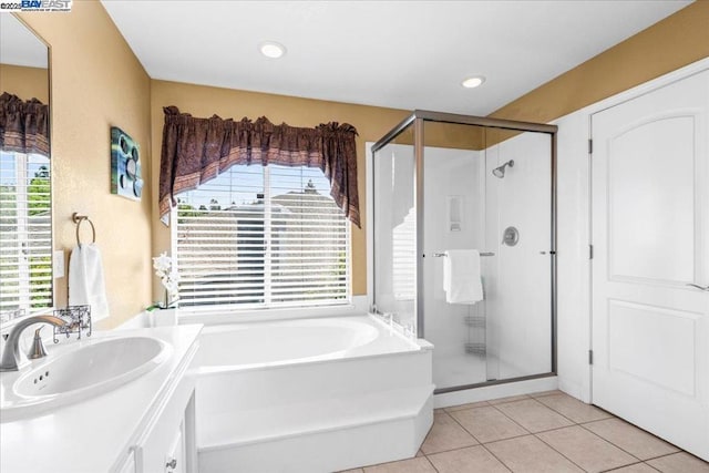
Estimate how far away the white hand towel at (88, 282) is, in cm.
157.7
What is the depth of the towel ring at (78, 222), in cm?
162.5
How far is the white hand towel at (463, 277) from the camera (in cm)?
252.0
